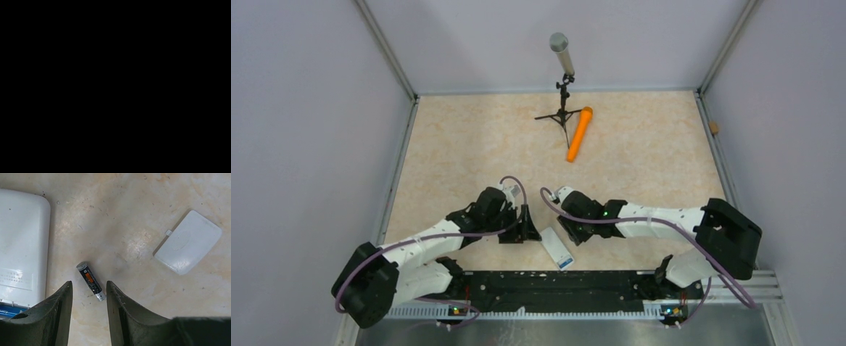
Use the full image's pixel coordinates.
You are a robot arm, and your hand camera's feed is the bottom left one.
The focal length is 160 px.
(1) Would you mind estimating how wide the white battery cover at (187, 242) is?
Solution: 3.8 centimetres
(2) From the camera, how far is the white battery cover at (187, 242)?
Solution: 13.7 centimetres
